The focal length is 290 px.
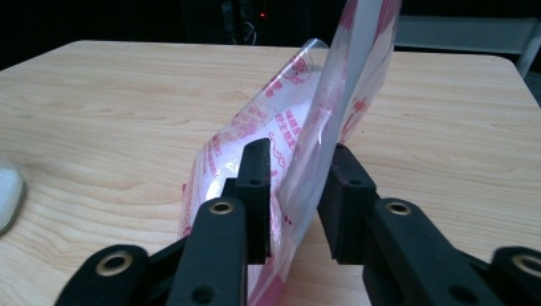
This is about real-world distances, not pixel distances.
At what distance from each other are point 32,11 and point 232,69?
1.21m

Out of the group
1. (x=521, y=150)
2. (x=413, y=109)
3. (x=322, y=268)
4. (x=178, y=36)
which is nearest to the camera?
(x=322, y=268)

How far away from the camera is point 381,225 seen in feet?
0.21

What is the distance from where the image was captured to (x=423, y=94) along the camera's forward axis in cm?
31.5

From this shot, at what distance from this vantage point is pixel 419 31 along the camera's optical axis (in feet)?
4.47

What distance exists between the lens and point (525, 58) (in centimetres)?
122.2

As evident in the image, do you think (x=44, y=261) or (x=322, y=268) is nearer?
(x=322, y=268)

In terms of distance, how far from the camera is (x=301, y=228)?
8.5cm

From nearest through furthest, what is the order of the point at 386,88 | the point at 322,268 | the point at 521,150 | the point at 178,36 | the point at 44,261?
1. the point at 322,268
2. the point at 44,261
3. the point at 521,150
4. the point at 386,88
5. the point at 178,36

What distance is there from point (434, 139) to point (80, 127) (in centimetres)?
37.5

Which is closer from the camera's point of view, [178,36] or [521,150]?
[521,150]

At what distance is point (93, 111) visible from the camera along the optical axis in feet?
1.18

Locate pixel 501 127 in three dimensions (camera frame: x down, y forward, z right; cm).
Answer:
(-2.3, 25.9, 20.9)

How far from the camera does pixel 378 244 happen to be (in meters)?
0.07

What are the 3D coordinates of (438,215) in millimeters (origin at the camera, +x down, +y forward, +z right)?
(42, 194, 113)

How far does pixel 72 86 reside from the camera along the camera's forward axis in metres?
0.43

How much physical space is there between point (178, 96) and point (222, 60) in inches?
4.61

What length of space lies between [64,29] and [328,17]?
4.096 feet

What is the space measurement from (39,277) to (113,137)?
0.525ft

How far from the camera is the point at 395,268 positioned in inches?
2.23

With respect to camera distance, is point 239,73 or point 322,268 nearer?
point 322,268

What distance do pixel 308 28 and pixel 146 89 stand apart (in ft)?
4.23

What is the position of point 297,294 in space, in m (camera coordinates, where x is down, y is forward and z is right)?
(0.080, 0.161, 0.015)
